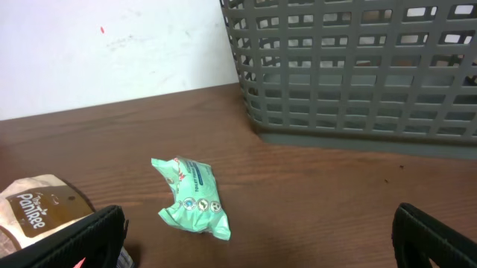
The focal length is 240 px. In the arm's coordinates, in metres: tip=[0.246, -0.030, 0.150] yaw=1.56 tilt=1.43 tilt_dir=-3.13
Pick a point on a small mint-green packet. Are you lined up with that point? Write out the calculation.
Small mint-green packet: pixel (192, 196)
Going straight down, the gripper lands: below the picture
Gap right in the picture ≈ -0.065 m
Gap up in the picture ≈ 0.120 m
Picture right, in the arm's axes = (cos(yaw), sin(yaw)) = (cos(1.56), sin(1.56)) = (0.011, 1.000)
Picture up, in the arm's axes = (-sin(yaw), cos(yaw)) = (-1.000, 0.011)
Move = gap right * picture right + gap up * picture up = -0.065 * (0.011, 1.000) + 0.120 * (-1.000, 0.011) = (-0.121, -0.064) m
Goal = tip + move = (0.246, -0.030) + (-0.121, -0.064) = (0.125, -0.094) m
Length of the move = sqrt((-0.121)^2 + (-0.064)^2) = 0.137 m
Lined up (within 0.02 m)? 0.137 >= 0.02, so no
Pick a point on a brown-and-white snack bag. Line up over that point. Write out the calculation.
Brown-and-white snack bag: pixel (36, 212)
Going straight down, the gripper lands: below the picture
Gap right in the picture ≈ -0.248 m
Gap up in the picture ≈ 0.115 m
Picture right, in the arm's axes = (cos(yaw), sin(yaw)) = (cos(1.56), sin(1.56)) = (0.011, 1.000)
Picture up, in the arm's axes = (-sin(yaw), cos(yaw)) = (-1.000, 0.011)
Move = gap right * picture right + gap up * picture up = -0.248 * (0.011, 1.000) + 0.115 * (-1.000, 0.011) = (-0.118, -0.247) m
Goal = tip + move = (0.246, -0.030) + (-0.118, -0.247) = (0.128, -0.277) m
Length of the move = sqrt((-0.118)^2 + (-0.247)^2) = 0.274 m
Lined up to begin with (within 0.02 m)? 0.274 >= 0.02, so no
